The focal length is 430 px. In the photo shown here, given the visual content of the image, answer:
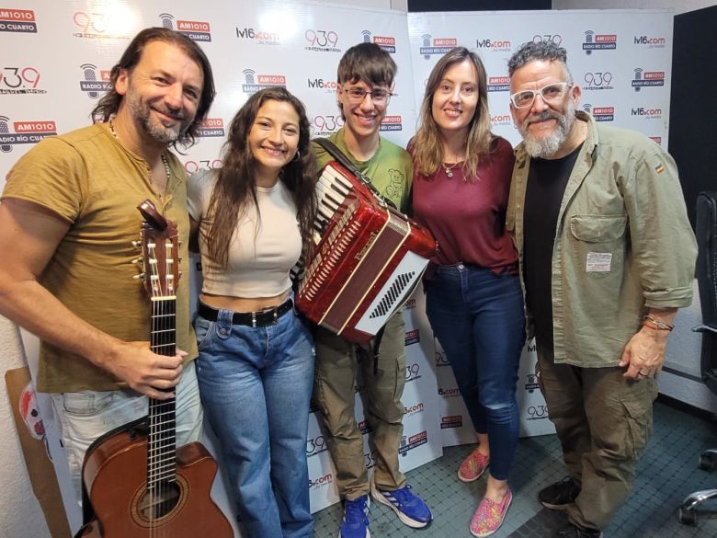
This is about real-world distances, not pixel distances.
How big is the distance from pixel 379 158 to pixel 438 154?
242 millimetres

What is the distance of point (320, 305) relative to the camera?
1.53m

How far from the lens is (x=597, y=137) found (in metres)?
1.44

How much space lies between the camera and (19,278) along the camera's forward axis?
1.01 metres

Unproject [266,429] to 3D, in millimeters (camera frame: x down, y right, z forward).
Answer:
(584, -335, 1563)

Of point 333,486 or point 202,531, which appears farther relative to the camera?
point 333,486

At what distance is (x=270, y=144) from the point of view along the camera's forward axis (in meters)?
1.38

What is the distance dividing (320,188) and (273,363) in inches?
25.8

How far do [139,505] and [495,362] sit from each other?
1.35 m

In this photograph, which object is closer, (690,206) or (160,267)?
(160,267)

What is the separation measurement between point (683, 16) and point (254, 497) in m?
3.35

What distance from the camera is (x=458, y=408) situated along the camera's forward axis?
2531mm

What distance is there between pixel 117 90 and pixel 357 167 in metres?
0.83

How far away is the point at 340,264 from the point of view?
4.84 ft

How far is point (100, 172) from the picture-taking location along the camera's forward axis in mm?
1097

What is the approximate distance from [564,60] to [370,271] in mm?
999

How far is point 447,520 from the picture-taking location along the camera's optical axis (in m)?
1.99

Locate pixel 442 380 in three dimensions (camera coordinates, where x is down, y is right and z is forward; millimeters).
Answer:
(648, 490, 2508)

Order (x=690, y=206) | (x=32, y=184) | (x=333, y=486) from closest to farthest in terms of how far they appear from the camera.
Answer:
(x=32, y=184), (x=333, y=486), (x=690, y=206)

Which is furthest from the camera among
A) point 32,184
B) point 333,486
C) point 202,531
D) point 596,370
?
point 333,486

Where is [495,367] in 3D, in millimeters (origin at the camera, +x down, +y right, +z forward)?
(412, 571, 1803)

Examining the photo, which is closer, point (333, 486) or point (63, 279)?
point (63, 279)

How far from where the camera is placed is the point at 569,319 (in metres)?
1.53
